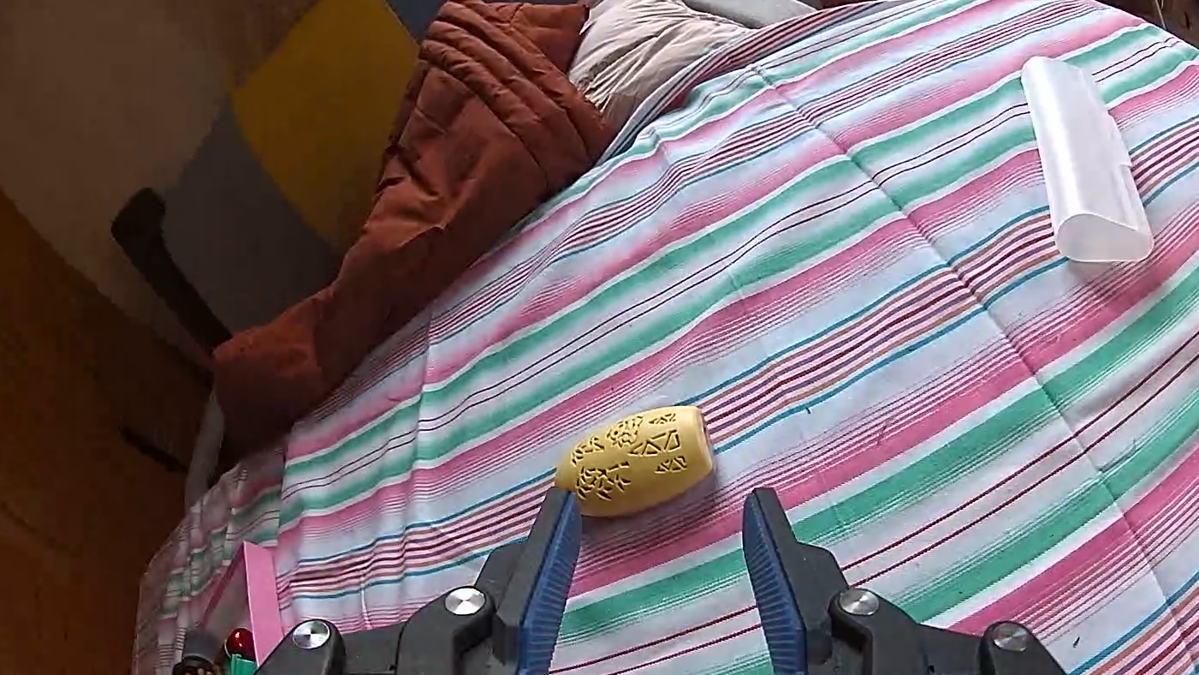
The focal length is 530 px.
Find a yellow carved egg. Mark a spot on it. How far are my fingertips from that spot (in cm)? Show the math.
Where the fingertips would meet: at (664, 505), depth ≈ 12.9 cm
Yellow carved egg: at (650, 456), depth ≈ 21.5 cm
Forward = object depth − fingertip depth = 21.5 − 12.9 = 8.6 cm
Right of the fingertips ≈ -0.5 cm
Down from the fingertips ≈ 0.3 cm
Straight-line distance = √(forward² + right² + down²) = √(8.6² + (-0.5)² + 0.3²) = 8.6 cm
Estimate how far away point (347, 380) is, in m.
0.427
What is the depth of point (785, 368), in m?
0.237
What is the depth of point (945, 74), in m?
0.293
